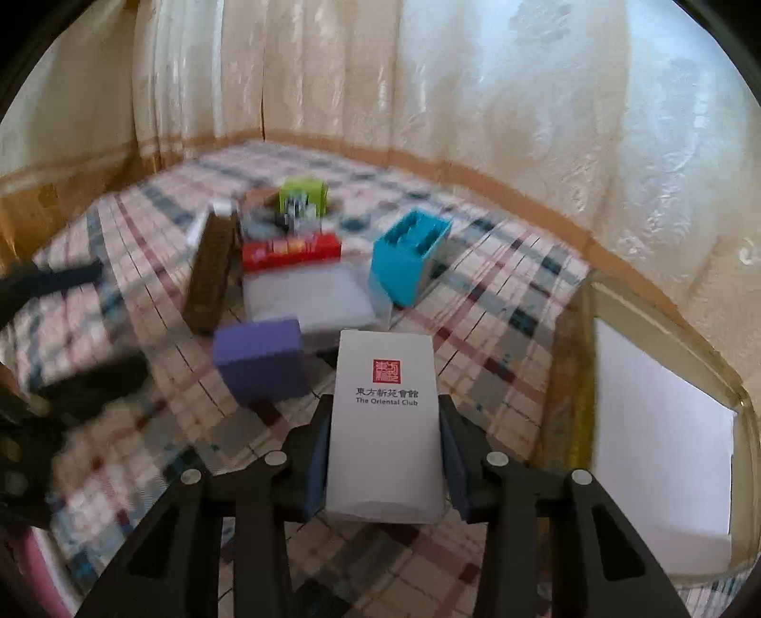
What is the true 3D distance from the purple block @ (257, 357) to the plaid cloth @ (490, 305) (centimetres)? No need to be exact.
That's roughly 16 centimetres.
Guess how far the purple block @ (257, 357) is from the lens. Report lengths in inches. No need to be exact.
4 inches from the camera.
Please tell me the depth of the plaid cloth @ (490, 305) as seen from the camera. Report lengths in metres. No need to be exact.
Around 0.20 metres.
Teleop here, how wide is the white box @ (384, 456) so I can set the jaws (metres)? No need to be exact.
I'd say 0.04 metres.
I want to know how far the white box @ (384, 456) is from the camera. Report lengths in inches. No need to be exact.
Its depth is about 4 inches.
